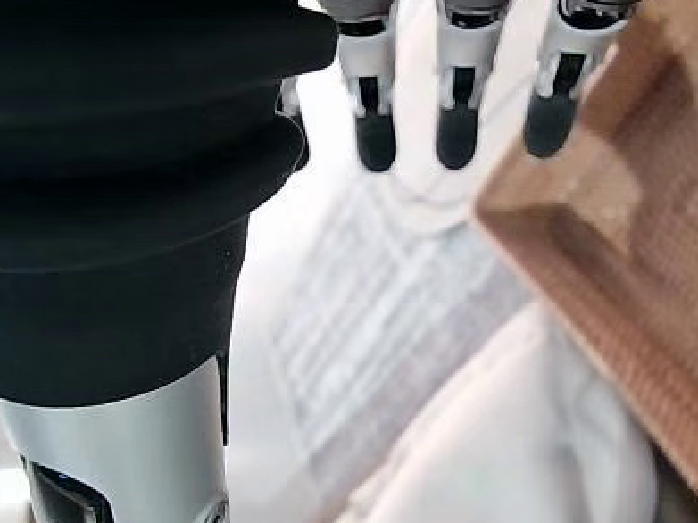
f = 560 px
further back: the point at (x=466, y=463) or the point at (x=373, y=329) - The point at (x=373, y=329)
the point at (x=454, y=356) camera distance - 81.8 cm
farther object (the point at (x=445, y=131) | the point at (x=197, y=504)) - The point at (x=445, y=131)
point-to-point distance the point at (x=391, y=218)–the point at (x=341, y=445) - 43.4 cm
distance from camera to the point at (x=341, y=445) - 103.2 cm
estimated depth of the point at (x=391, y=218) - 98.9 cm
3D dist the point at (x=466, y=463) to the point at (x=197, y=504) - 35.7 cm
